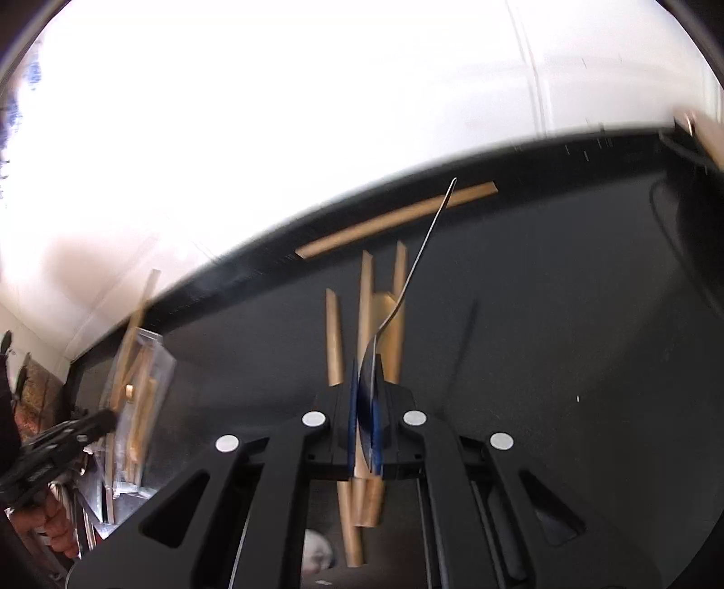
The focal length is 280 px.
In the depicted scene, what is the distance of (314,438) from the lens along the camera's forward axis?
2.97 inches

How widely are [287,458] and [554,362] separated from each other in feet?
0.542

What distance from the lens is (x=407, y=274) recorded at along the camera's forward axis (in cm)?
24.6

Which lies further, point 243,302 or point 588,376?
point 243,302

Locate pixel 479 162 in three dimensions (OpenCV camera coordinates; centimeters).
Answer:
(11.7, -13.6, 23.6)

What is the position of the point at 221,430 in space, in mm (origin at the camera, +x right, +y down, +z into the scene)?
(-151, 140, 250)

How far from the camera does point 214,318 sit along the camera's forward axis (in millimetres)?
363

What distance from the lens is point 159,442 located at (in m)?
0.276

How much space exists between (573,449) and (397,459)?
0.422 ft

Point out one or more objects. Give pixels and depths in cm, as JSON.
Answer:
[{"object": "metal spoon", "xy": [407, 281], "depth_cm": 22.7}]

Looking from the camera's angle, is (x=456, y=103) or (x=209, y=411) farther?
(x=209, y=411)

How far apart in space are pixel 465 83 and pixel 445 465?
0.893 feet

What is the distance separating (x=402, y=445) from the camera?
74 mm

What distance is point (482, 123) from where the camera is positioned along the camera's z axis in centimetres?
21.0

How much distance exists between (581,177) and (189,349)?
1.812 feet

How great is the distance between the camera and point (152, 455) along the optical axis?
269 millimetres

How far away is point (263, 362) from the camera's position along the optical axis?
0.911 ft

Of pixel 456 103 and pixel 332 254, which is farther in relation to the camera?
pixel 332 254
